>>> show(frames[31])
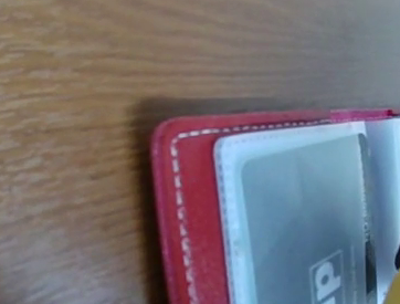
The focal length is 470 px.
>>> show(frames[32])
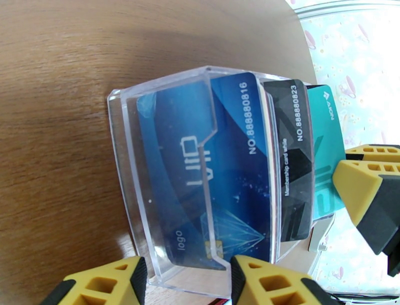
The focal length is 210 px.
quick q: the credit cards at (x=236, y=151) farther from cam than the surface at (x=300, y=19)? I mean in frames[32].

no

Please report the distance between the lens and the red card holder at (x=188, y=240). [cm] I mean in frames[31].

8.3 cm

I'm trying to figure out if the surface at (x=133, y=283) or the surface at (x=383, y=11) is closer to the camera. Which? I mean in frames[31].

the surface at (x=133, y=283)

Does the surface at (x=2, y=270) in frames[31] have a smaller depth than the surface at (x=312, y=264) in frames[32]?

yes

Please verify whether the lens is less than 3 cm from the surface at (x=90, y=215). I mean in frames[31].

no

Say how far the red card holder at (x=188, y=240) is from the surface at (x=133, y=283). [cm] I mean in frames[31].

1.3 cm

